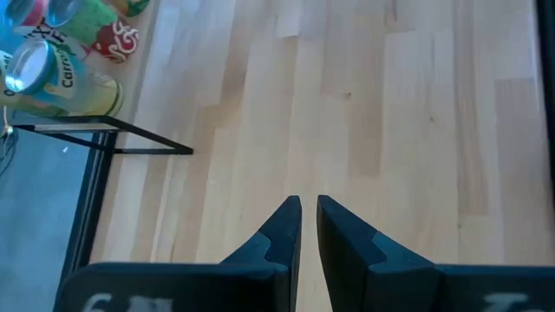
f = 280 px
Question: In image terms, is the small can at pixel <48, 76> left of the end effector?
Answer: Yep.

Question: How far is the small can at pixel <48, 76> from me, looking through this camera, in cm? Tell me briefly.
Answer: About 30.8 cm from the camera.

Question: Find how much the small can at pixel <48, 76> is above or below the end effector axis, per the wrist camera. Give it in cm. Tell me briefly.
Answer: That's 3.6 cm up, gripper frame.

